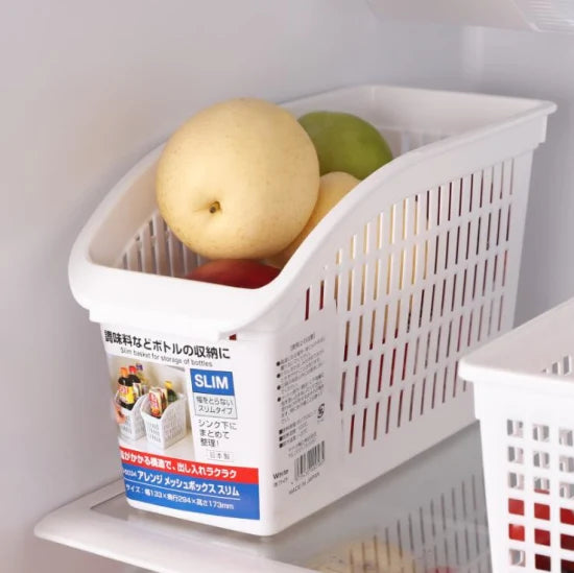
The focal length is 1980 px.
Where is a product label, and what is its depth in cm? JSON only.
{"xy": [230, 419], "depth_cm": 96.9}
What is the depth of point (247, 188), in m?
0.987
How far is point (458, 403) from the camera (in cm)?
112.1
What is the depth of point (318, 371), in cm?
99.1
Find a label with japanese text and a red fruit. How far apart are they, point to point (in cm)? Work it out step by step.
Label with japanese text: pixel (186, 422), depth ≈ 98.8 cm
Red fruit: pixel (235, 272), depth ≈ 99.5 cm
Offset in the image plane ≈ 7.8 cm
Depth offset = 99.5 - 98.8 = 0.7 cm
Distance = √(offset in the image plane² + depth offset²) = √(7.8² + 0.7²) = 7.8 cm
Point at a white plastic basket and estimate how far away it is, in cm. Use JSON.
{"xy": [344, 290], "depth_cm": 99.3}
